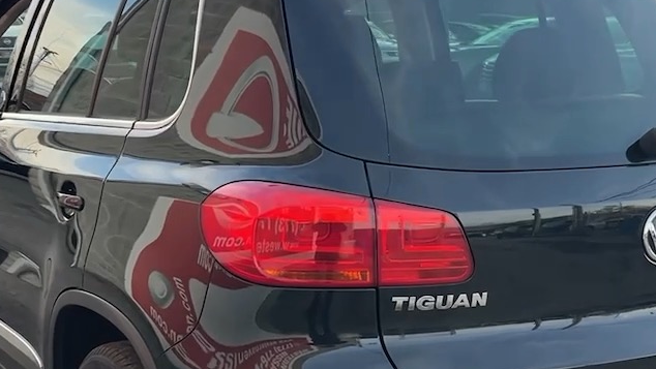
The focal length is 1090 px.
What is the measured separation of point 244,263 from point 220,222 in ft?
0.36

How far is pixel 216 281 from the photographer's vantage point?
7.52ft

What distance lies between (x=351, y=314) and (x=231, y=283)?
262mm

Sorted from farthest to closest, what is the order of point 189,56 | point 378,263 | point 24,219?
point 24,219, point 189,56, point 378,263

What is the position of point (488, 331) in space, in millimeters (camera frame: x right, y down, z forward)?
(341, 311, 2283)

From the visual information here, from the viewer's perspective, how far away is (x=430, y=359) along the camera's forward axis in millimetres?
2226

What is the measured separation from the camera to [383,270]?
2216 millimetres

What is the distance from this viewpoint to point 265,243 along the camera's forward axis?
2.25 meters

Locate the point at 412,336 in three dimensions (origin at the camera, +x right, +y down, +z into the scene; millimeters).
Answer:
(174, 314, 2232)

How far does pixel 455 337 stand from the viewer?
7.40 ft

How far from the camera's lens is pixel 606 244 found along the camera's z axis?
242 centimetres

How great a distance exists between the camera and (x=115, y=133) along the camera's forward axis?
2.85m

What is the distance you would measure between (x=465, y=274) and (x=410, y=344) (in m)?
0.19

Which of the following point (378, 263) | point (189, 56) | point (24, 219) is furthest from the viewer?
point (24, 219)

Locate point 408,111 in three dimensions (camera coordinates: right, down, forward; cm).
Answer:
(17, -16, 236)

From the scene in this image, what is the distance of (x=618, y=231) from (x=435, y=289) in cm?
48

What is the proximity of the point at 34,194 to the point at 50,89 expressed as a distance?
0.41 metres

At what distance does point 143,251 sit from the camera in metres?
2.51

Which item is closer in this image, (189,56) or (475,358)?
(475,358)

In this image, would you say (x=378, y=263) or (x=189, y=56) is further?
(x=189, y=56)

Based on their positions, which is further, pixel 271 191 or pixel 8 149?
pixel 8 149

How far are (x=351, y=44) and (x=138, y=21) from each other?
84cm

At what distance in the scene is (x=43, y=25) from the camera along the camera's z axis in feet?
11.8
